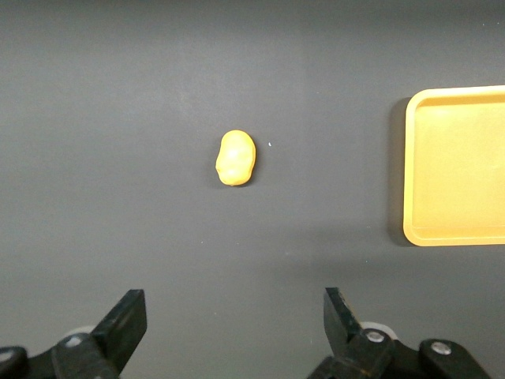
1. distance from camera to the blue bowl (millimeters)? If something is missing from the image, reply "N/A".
N/A
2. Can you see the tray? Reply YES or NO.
YES
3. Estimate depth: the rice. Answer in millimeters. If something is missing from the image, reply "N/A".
N/A
